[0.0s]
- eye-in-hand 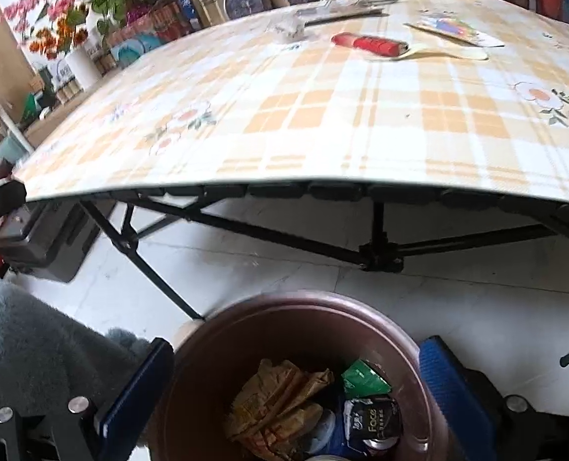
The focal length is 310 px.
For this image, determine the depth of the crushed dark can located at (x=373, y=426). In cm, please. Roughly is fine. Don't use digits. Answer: Twenty-eight centimetres
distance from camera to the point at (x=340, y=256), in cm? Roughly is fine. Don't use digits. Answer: Thirty-two centimetres
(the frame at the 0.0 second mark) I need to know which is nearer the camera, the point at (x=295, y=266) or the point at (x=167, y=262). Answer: The point at (x=295, y=266)
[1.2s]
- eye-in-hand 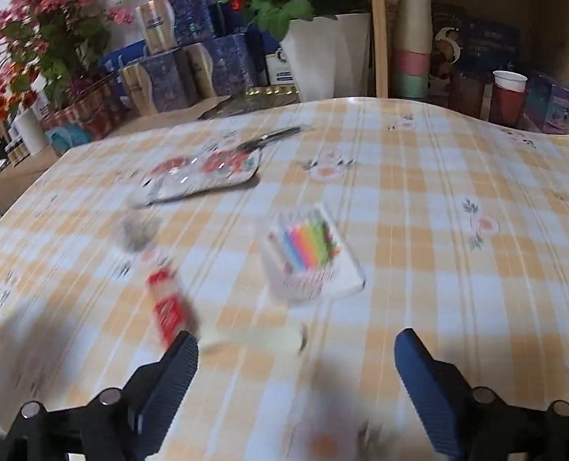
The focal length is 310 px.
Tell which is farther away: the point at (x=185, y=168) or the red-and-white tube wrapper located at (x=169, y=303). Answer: The point at (x=185, y=168)
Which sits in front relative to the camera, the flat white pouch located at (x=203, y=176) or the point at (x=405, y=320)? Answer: The point at (x=405, y=320)
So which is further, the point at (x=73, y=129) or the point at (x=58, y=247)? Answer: The point at (x=73, y=129)
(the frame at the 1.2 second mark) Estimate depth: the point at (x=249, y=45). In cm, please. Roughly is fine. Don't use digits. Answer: Sixty-four centimetres
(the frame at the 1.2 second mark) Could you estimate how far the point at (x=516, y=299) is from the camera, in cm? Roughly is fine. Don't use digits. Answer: Eighteen centimetres
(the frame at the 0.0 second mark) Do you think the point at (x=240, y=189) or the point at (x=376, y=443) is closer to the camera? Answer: The point at (x=240, y=189)
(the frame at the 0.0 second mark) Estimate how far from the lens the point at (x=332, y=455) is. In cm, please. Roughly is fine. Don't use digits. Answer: Twenty-seven centimetres
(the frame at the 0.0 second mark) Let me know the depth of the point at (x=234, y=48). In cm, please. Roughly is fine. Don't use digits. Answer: Thirty-four centimetres
